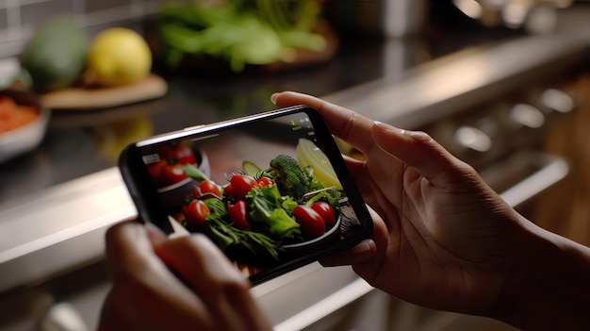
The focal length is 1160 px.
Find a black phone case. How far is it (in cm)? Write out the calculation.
Location: (279, 138)
Endpoints: (121, 157), (366, 207)
Apparent size = sqrt((366 - 121)^2 + (207 - 157)^2) = 250 px
Actual size ≈ 15.9 cm
Distance from the camera = focal length * actual size / apparent size = 1160 * 15.9 / 250 = 73.8 cm
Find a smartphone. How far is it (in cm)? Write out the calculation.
Location: (251, 189)
Endpoints: (119, 166), (368, 211)
Apparent size = sqrt((368 - 119)^2 + (211 - 166)^2) = 253 px
Actual size ≈ 16.0 cm
Distance from the camera = focal length * actual size / apparent size = 1160 * 16.0 / 253 = 73.4 cm
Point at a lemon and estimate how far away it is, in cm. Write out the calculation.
Location: (118, 57)
Endpoints: (88, 67), (149, 48)
Apparent size = sqrt((149 - 88)^2 + (67 - 48)^2) = 64 px
Actual size ≈ 6.8 cm
Distance from the camera = focal length * actual size / apparent size = 1160 * 6.8 / 64 = 123.2 cm
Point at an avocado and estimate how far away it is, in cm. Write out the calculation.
Location: (56, 54)
Endpoints: (38, 91), (73, 17)
Apparent size = sqrt((73 - 38)^2 + (91 - 17)^2) = 82 px
Actual size ≈ 8.4 cm
Distance from the camera = focal length * actual size / apparent size = 1160 * 8.4 / 82 = 118.8 cm
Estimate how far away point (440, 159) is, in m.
0.819
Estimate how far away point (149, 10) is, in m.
1.482
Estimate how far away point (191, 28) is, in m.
1.405
